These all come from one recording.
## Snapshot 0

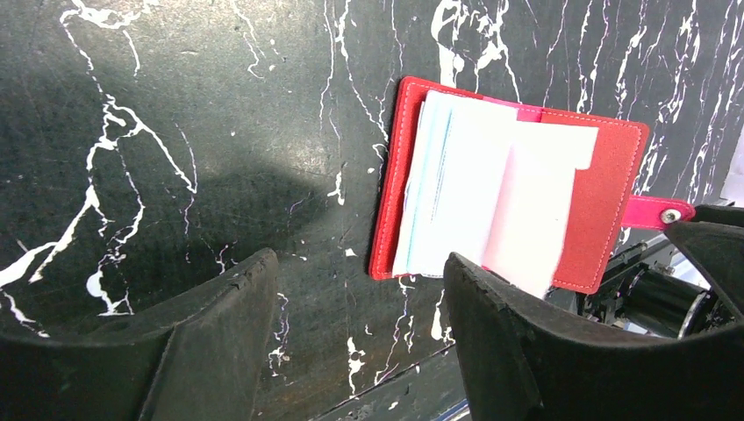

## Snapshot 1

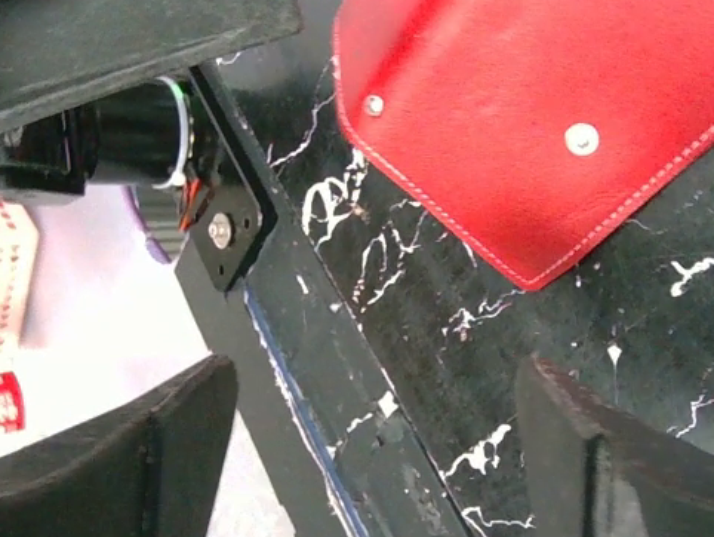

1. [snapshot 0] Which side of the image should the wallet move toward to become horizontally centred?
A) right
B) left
B
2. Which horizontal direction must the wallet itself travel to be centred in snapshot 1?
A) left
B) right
A
